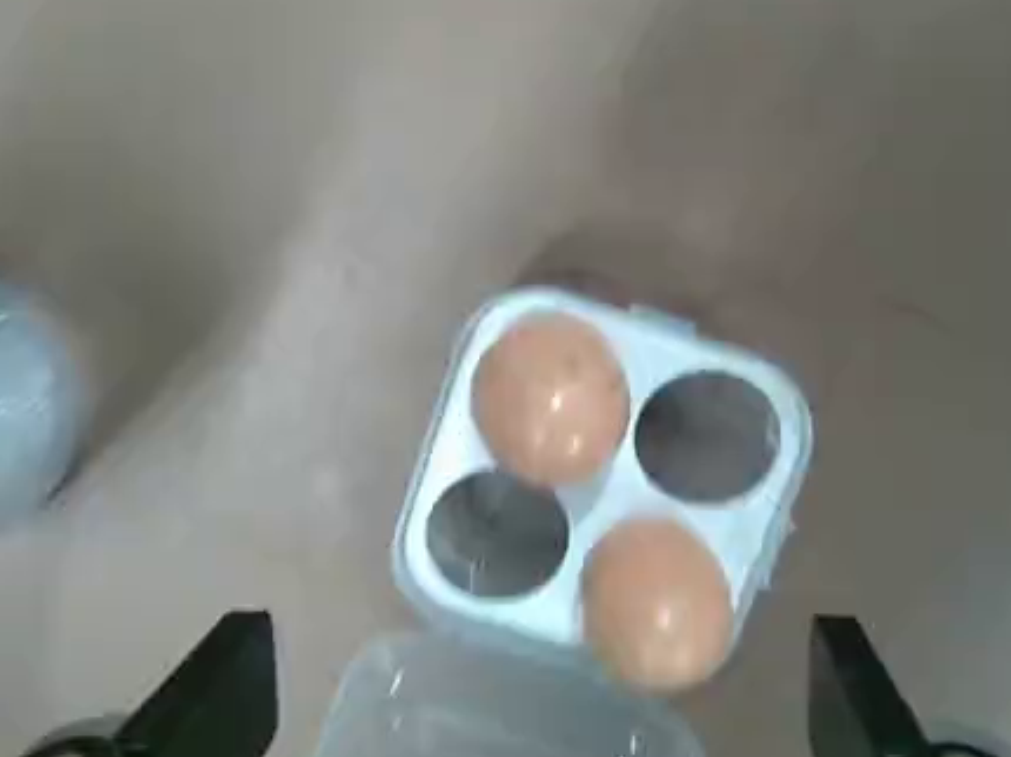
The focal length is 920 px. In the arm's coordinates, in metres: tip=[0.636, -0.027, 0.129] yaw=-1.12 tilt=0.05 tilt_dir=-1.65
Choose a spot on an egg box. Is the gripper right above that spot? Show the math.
Egg box: pixel (490, 546)
Where the gripper would land: (555, 483)
Gap right in the image ≈ -0.021 m
Gap up in the image ≈ -0.030 m
Image right, in the arm's axes = (cos(yaw), sin(yaw)) = (cos(-1.12), sin(-1.12)) = (0.436, -0.900)
Image up, in the arm's axes = (-sin(yaw), cos(yaw)) = (0.900, 0.436)
Move = gap right × image right + gap up × image up = -0.021 × (0.436, -0.900) + (-0.030) × (0.900, 0.436) = (-0.036, 0.006) m
New position = tip + move = (0.636, -0.027) + (-0.036, 0.006) = (0.600, -0.021) m
Distance to move = √((-0.036)² + 0.006²) = 0.036 m
Lined up (within 0.02 m)? 0.036 ≥ 0.02, so no
